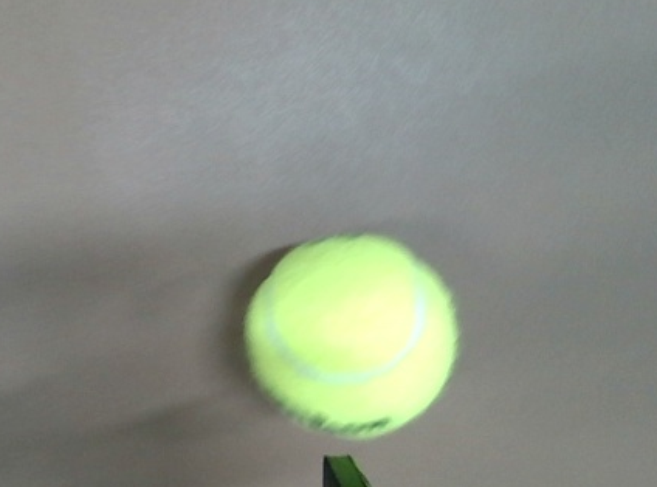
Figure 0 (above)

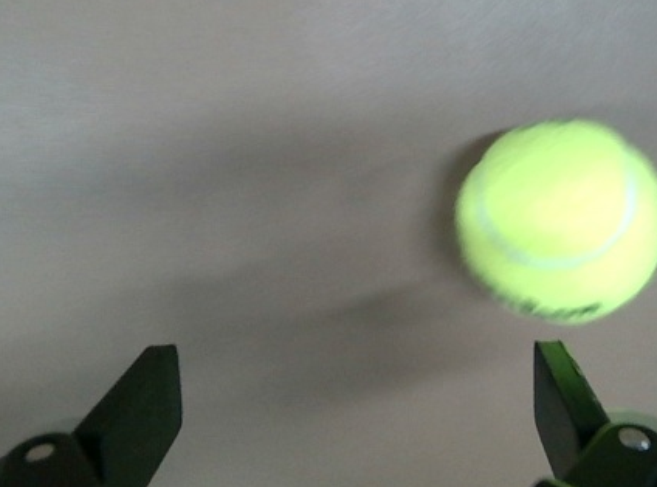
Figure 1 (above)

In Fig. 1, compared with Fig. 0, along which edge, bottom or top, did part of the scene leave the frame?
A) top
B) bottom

A

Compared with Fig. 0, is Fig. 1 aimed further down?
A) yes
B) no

A

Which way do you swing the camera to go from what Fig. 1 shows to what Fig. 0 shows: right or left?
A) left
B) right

B

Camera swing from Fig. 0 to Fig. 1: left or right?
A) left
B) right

A

